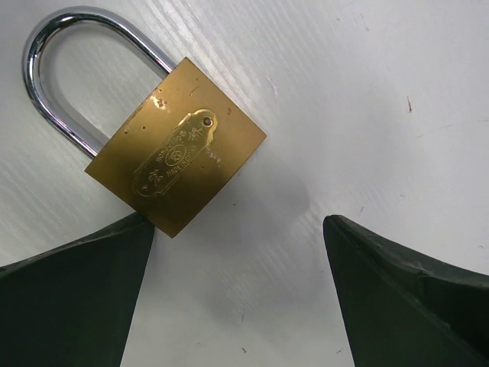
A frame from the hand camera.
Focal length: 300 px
The real-world width of the brass padlock is close to 6 centimetres.
The span of the brass padlock along its longest direction is 10 centimetres.
From where the picture was taken, the brass padlock is about 13 centimetres away.
